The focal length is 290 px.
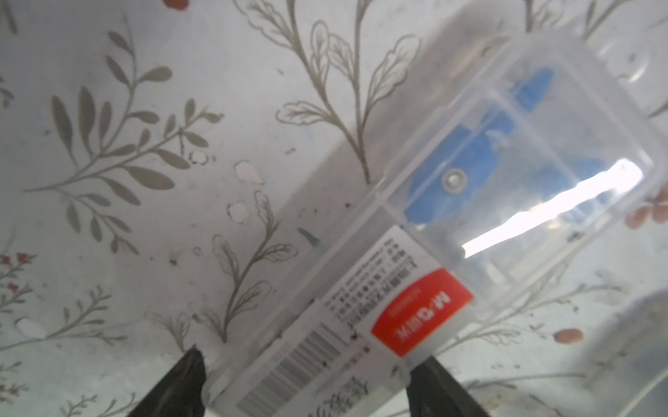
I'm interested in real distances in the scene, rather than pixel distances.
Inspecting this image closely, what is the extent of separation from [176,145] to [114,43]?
27 mm

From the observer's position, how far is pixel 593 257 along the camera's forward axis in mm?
85

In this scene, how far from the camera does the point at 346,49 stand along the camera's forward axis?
0.069 meters

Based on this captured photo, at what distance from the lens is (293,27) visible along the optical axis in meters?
0.068

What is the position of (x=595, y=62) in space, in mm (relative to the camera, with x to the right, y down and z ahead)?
(59, -31, 69)

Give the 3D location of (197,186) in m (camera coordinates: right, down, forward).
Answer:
(-0.039, -0.006, 0.081)

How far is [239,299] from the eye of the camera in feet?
0.304

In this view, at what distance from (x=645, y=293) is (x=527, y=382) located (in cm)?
4.1

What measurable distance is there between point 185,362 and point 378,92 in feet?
0.303

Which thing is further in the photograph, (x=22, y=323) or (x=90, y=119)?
(x=22, y=323)

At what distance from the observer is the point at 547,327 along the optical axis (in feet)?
0.304

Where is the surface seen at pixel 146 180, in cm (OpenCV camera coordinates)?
(-5.5, -0.8, 8.1)

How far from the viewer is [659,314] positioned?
0.090m

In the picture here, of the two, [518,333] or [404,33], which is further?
[518,333]

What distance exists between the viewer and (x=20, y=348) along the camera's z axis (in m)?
0.104

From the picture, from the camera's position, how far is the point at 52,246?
3.49 inches

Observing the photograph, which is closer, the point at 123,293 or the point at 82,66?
the point at 82,66

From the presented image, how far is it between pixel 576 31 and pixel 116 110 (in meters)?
0.114

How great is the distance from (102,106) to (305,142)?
56 mm

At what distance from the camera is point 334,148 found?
7.7cm

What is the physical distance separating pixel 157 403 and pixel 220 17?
9.1 cm
